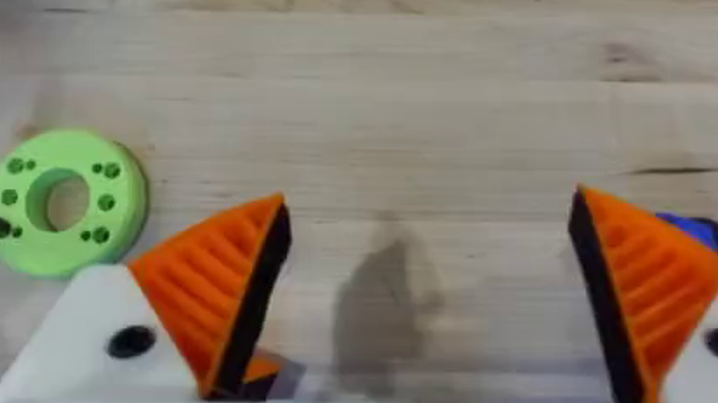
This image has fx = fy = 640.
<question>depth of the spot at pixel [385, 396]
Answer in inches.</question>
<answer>It's about 14.6 in away.</answer>
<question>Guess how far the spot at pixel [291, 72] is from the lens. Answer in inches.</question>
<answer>Estimated at 16.3 in.</answer>
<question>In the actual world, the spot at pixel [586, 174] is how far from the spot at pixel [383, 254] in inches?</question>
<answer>approx 5.3 in</answer>
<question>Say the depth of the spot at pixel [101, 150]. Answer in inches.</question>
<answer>I'd say 15.4 in.</answer>
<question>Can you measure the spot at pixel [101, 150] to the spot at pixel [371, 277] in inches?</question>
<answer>About 7.0 in.</answer>
